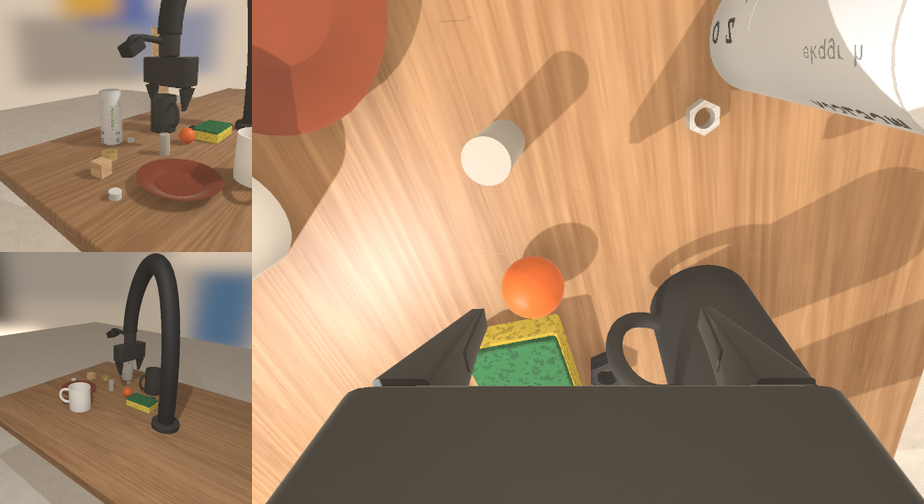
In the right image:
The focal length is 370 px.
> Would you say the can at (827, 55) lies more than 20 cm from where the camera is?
No
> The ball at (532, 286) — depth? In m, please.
0.215
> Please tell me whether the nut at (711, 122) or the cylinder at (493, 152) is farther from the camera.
nut
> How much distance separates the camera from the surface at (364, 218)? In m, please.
0.232
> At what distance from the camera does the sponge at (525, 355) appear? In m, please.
0.249
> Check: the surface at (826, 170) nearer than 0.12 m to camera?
No
